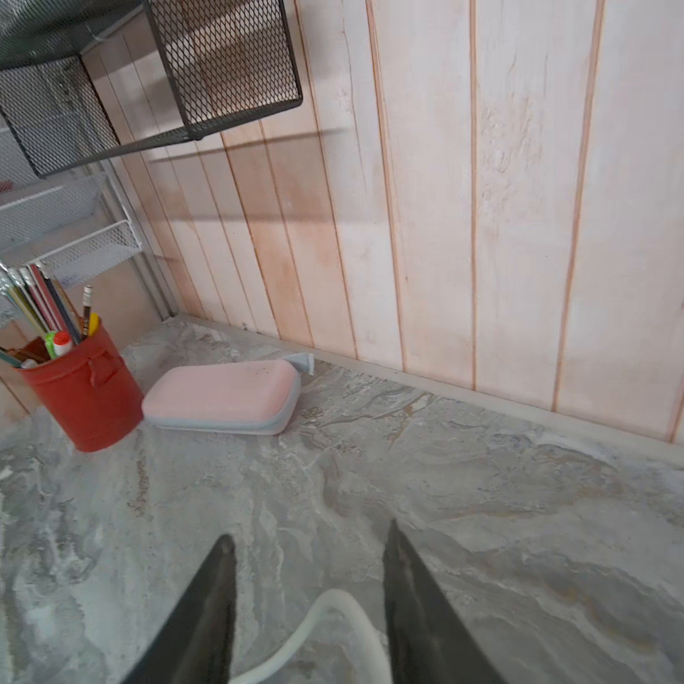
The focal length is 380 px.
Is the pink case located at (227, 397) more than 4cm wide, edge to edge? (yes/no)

yes

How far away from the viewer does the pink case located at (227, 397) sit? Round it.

about 15in

